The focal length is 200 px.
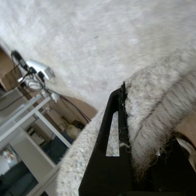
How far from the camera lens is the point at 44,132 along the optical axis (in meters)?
2.094

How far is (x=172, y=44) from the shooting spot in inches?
11.92

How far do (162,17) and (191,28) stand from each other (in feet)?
0.153

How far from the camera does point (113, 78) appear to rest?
527 mm

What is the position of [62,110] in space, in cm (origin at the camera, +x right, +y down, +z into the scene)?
(-25.4, 9.7, 148.3)

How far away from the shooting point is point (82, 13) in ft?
1.399

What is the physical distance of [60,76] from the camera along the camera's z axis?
34.33 inches

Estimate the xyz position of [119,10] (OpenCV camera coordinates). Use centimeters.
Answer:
(3.8, -14.8, 33.9)

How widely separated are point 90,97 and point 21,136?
995mm

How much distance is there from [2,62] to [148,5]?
1.330 metres

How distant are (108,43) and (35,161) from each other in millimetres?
1144

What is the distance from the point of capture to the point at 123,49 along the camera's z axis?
16.10 inches

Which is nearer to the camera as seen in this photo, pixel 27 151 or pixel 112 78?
pixel 112 78

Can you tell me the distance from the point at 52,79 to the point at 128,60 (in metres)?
0.651

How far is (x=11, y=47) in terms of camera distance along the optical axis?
46.46 inches

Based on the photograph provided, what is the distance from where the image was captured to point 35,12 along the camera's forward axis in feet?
1.980

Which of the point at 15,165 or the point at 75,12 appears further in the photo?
the point at 15,165

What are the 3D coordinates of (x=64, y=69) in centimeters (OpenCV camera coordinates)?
(-12.2, -10.6, 76.6)

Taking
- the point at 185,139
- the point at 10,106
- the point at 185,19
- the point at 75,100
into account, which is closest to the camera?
the point at 185,19

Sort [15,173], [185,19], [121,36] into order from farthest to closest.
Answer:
1. [15,173]
2. [121,36]
3. [185,19]

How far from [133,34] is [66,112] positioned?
1.105m

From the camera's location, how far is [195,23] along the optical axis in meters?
0.253
